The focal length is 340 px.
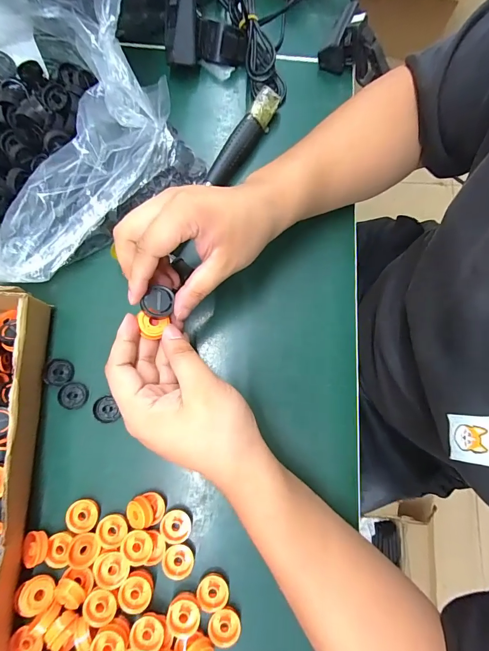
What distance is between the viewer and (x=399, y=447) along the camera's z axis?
0.445m

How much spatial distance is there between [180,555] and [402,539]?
0.805m

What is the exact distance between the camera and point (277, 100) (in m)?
0.371

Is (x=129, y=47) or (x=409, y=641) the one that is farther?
(x=129, y=47)

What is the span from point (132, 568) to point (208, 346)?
196 mm

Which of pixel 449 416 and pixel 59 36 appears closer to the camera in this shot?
pixel 449 416

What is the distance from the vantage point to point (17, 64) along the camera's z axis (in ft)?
1.245

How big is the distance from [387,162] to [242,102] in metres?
0.188

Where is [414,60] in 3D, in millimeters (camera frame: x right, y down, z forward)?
(156, -244, 311)

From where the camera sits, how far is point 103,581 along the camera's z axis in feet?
0.890

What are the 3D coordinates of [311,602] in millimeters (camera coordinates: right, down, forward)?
(44, 182, 222)

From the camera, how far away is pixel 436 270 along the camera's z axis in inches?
11.78

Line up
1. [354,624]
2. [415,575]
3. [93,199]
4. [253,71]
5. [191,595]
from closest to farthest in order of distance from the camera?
[354,624]
[191,595]
[93,199]
[253,71]
[415,575]

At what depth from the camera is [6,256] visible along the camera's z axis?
0.293 metres

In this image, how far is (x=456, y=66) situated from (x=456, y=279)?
6.85 inches

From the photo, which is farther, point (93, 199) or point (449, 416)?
point (93, 199)

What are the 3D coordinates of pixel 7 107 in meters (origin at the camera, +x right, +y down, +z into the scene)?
(-0.245, -0.226, 0.349)

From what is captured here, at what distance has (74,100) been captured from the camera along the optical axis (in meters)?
0.355

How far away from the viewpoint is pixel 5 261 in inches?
11.52

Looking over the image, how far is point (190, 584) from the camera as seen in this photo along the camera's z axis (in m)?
0.292

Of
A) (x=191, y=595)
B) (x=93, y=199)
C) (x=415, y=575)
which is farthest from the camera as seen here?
(x=415, y=575)

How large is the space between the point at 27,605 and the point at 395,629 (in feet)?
0.907

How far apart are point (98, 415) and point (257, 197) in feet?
0.775
